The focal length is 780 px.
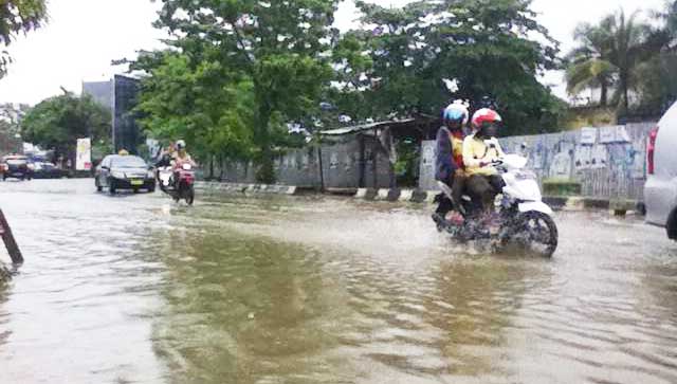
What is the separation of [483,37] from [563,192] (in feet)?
49.7

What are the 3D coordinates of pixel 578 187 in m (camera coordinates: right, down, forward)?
(6.18, -0.11, 20.02)

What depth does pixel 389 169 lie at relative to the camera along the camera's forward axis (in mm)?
30438

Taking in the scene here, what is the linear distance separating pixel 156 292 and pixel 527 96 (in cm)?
2987

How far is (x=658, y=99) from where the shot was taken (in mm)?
37312

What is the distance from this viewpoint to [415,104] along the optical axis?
34188 millimetres

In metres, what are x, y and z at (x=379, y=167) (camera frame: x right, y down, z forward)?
(1.64, -0.98, 31.22)

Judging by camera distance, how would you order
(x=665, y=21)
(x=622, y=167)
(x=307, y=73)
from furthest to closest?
(x=665, y=21), (x=307, y=73), (x=622, y=167)

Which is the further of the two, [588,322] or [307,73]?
[307,73]

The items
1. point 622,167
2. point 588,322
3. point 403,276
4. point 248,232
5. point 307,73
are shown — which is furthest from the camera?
point 307,73

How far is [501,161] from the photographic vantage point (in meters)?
8.94

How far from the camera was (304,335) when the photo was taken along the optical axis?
4.63 m

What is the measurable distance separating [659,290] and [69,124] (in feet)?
218

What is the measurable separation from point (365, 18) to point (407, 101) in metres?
4.60

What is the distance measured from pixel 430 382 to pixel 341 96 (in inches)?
1196

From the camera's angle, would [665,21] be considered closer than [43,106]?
Yes

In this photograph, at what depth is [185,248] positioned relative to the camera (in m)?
9.36

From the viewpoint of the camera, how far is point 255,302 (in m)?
5.77

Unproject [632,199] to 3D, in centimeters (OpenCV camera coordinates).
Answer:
(687, 17, 1816)

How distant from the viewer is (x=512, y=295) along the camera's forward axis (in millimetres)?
6027

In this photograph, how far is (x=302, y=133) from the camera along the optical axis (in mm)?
34875

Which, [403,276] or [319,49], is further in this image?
[319,49]

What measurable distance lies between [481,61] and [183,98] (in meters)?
13.3
